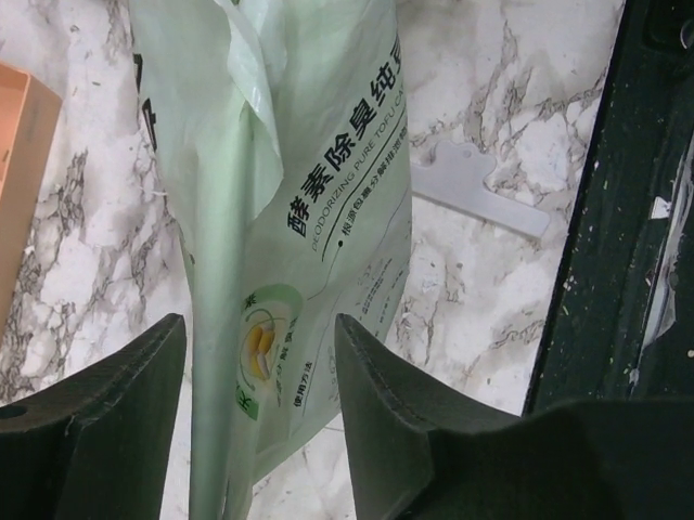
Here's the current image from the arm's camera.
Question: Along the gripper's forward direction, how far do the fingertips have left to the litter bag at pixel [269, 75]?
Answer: about 27 millimeters

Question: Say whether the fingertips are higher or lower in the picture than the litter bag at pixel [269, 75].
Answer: lower

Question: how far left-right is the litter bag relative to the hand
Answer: right: 4 millimeters

